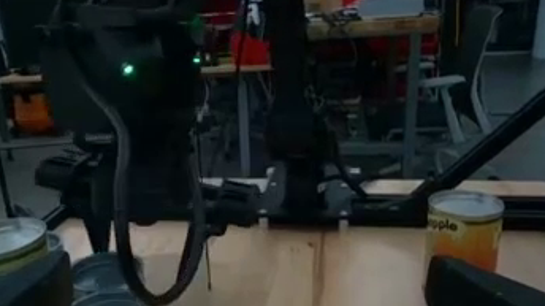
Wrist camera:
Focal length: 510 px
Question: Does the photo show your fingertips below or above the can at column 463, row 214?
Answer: The fingertips appear below the can at column 463, row 214 in the photo.

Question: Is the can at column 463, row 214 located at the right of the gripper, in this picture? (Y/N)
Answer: Y.

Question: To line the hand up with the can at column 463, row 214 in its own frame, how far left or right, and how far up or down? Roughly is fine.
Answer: It's 22 cm right and 12 cm down in the gripper's frame.

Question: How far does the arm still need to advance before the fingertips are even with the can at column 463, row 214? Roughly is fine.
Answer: Estimated 34 cm.

